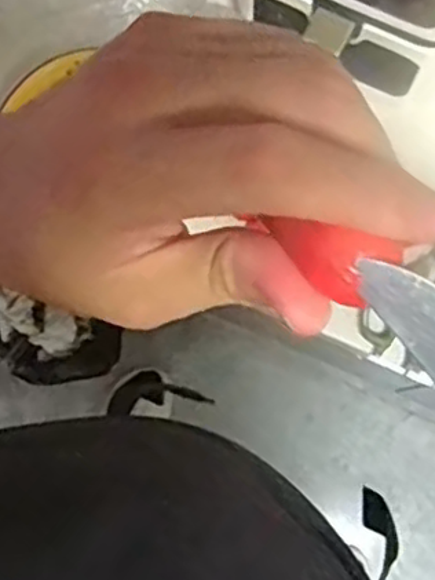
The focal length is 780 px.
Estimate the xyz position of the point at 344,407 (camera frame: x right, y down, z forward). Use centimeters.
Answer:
(24.5, 22.1, 151.2)

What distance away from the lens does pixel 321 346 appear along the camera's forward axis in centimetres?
152.3

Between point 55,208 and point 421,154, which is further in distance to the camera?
point 421,154

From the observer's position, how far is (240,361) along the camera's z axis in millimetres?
1554

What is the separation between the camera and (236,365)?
1.555m

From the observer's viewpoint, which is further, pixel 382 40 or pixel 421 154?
pixel 421 154

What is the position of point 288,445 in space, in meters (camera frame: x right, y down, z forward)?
(0.138, 0.298, 1.536)

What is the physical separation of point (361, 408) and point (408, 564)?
310 mm

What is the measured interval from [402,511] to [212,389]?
433mm

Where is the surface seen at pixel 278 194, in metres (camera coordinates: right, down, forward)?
(0.014, -0.021, 0.171)

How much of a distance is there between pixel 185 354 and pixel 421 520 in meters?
0.551

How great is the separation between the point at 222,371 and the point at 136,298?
1349 millimetres

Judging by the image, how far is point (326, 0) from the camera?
674 millimetres

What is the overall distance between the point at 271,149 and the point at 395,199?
0.033m

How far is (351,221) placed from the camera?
0.176 meters

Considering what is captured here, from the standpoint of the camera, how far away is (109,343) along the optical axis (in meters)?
1.360

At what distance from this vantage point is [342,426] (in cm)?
151.1

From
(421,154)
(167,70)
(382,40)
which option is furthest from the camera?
(421,154)

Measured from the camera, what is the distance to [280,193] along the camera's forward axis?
171 millimetres

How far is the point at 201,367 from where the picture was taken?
1566 mm

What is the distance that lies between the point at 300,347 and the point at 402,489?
330 millimetres

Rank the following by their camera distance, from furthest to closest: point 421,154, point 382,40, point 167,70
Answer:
point 421,154
point 382,40
point 167,70
